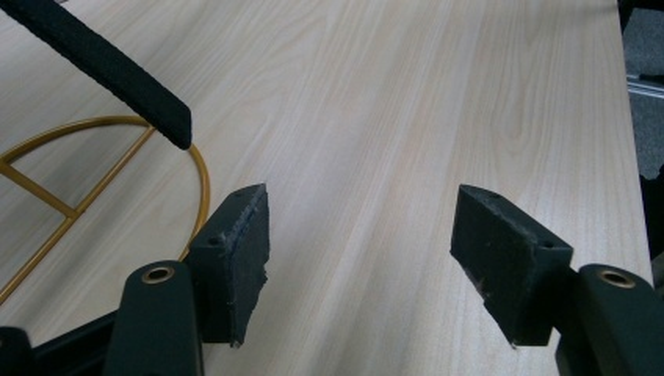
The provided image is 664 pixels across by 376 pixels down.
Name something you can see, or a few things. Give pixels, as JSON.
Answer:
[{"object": "hanging black strap", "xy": [110, 66]}, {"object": "gold ring", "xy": [202, 176]}]

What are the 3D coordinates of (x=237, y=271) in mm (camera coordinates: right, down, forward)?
(-21, 18, 74)

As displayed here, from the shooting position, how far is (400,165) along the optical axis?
0.688 feet

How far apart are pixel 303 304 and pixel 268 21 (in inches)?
9.70

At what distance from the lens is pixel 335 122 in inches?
9.06

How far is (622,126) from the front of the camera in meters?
0.22

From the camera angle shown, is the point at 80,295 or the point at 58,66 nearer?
the point at 80,295

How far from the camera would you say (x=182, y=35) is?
0.29 metres

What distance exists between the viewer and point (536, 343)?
3.00 inches

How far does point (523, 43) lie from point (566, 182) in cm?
13.4

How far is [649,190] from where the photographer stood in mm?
396

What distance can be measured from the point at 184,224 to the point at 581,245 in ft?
0.71

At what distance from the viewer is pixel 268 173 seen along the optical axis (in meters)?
0.21

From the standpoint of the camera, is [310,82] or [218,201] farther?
[310,82]

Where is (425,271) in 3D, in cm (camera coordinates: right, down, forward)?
(4.7, 4.3, 17.3)

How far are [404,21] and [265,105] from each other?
147 millimetres

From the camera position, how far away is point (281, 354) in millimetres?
155

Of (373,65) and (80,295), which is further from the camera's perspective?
(373,65)
